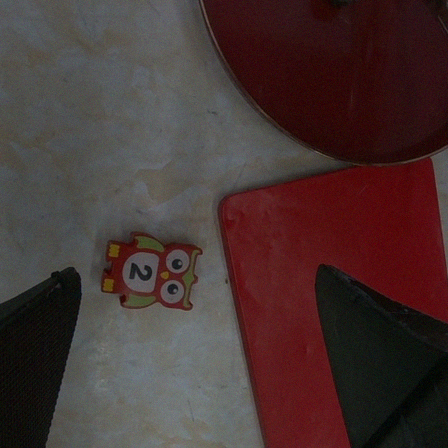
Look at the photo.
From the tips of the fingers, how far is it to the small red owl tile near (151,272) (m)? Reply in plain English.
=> roughly 0.151m
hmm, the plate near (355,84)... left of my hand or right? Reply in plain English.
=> Right for the plate near (355,84).
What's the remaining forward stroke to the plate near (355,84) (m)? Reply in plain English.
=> 0.227m or so.
